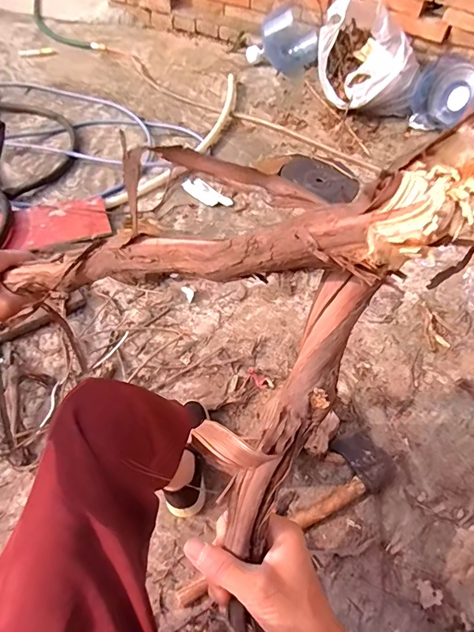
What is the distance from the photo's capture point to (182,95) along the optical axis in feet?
6.303

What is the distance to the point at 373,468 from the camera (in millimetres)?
841

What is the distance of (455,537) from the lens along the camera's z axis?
802 millimetres

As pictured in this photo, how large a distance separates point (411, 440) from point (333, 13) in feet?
5.380

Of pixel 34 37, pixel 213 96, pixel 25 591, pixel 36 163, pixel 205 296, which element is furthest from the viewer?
pixel 34 37

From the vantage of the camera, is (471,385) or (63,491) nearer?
(63,491)

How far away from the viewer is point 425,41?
5.905 ft

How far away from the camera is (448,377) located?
102.7 cm

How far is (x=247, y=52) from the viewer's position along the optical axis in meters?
2.009

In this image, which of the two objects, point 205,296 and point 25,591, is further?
point 205,296

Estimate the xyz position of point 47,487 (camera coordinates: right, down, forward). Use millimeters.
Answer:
(-193, 176, 424)

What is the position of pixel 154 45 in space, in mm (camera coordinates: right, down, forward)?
(-384, -1245, 2147)

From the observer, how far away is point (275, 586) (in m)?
0.264

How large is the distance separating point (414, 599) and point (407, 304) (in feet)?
2.352

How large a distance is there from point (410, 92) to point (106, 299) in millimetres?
1368

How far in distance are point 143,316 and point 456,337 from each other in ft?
2.687

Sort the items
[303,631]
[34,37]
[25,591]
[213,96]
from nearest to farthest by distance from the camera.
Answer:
[303,631]
[25,591]
[213,96]
[34,37]

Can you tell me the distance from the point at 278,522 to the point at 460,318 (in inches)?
40.30

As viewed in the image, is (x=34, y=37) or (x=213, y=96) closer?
(x=213, y=96)

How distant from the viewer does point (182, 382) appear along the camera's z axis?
1025 millimetres

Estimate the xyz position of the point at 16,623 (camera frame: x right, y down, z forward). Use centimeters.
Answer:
(-21.3, 29.8, 38.8)

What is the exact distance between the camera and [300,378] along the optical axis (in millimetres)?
224

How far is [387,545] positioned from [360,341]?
485mm
